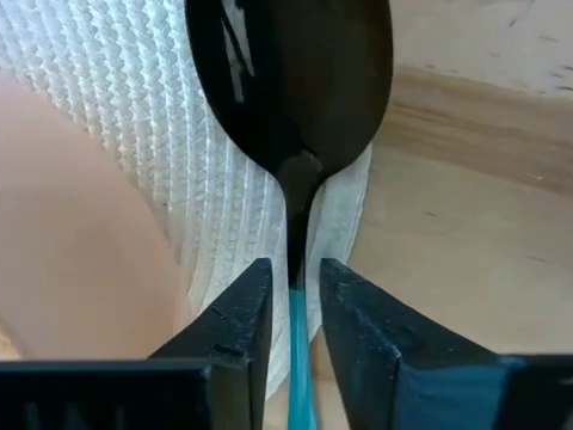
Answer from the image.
Query: Hey, is the teal-handled spoon at 293,84 within 1.2 inches of your fingertips right now? Yes or no?
Result: No.
